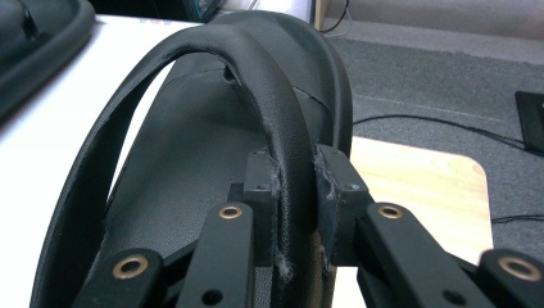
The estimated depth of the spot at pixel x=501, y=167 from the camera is 101.2 cm.
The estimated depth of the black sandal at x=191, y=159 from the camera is 16.3 cm.
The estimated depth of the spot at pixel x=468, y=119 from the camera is 113.3 cm.
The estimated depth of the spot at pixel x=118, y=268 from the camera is 5.6 cm.
